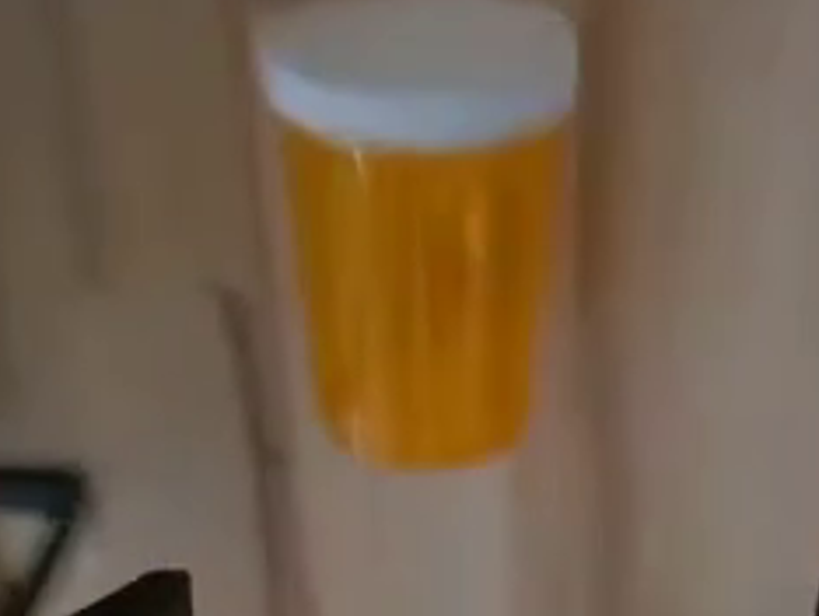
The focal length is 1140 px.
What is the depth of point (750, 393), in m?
0.222
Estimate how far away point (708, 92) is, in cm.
18.6
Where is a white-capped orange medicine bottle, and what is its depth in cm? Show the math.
Position in the image: (421, 75)
Opposite edges: (295, 227), (554, 227)
Span in the image = 554 - 295 = 259 px
Physical span ≈ 3.8 cm
Depth = focal length × physical span / span in the image = 1140 × 3.8 / 259 = 16.7 cm
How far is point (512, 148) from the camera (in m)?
0.154
